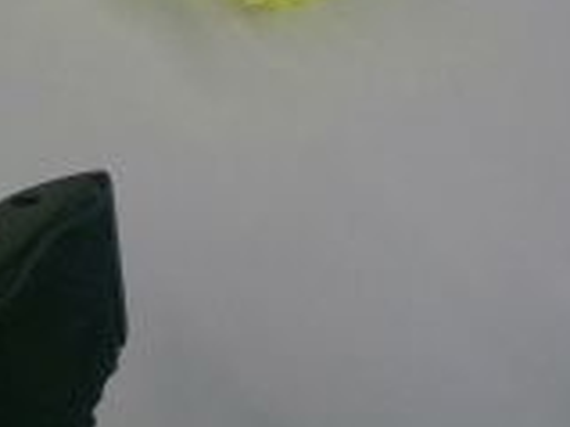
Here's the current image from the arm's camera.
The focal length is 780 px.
Between the surface at (424, 324) and the surface at (155, 134), how far is it? Answer: 0.077m
Looking at this photo, what's the depth of the surface at (485, 385)? Answer: 0.158m
Is the separation between the surface at (170, 224) and the camera under 0.079m? Answer: no
quick check: the surface at (155, 134) or the surface at (198, 407) closer to cam? Answer: the surface at (198, 407)
Let me know how far beyond the surface at (245, 371) the surface at (550, 55) sits along the viewing direction. Answer: 0.075m
Can you tell how far the surface at (424, 324) is from the camera? Answer: 0.165m
